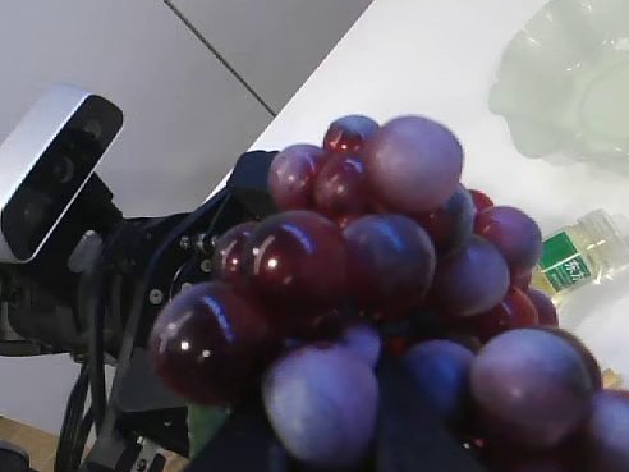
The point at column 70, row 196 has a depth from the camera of 27.2 cm.
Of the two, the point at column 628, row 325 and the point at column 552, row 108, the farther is the point at column 552, row 108.
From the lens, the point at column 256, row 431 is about 8.6 cm away.
